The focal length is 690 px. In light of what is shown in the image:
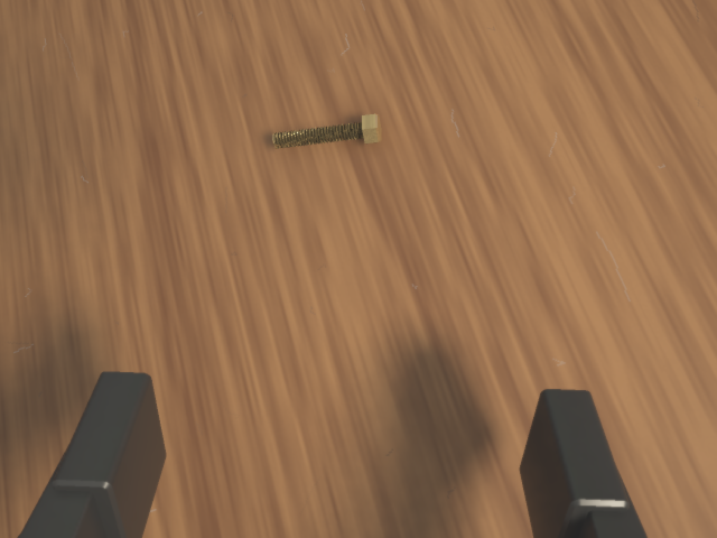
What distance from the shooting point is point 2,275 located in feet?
0.54

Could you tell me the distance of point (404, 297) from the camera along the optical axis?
14.4 centimetres

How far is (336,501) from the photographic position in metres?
0.13

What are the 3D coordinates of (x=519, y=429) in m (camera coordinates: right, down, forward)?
(0.031, 0.031, 0.130)

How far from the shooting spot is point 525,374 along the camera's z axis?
13.4 centimetres

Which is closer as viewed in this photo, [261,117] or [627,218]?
[627,218]

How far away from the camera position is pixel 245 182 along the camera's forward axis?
161 mm

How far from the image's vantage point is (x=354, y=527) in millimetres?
130

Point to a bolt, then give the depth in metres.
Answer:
(332, 133), 0.156 metres

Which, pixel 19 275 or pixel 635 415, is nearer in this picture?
pixel 635 415

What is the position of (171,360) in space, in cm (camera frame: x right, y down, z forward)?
(-4.1, 2.0, 14.9)

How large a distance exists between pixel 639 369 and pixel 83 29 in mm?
165

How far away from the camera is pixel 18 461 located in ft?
0.49

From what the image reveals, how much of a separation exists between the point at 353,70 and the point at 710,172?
83mm

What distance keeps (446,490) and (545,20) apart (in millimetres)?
108

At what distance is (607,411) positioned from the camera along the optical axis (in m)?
0.13

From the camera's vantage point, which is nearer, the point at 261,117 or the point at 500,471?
the point at 500,471

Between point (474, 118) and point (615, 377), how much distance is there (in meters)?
0.06
